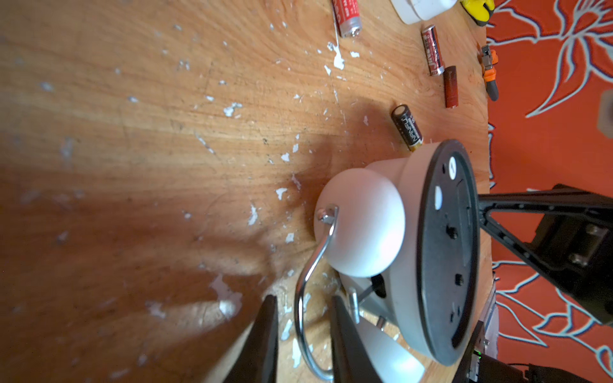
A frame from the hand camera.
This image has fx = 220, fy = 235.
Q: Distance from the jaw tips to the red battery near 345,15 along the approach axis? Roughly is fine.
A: ~4 in
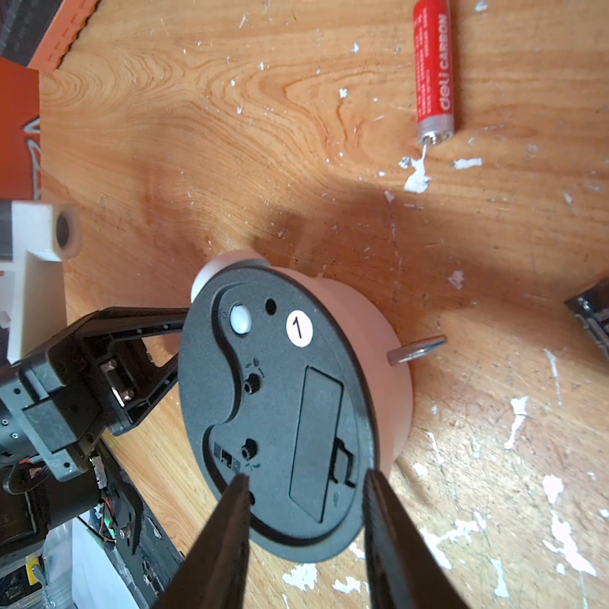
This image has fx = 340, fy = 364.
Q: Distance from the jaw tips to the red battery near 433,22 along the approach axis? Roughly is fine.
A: ~4 in
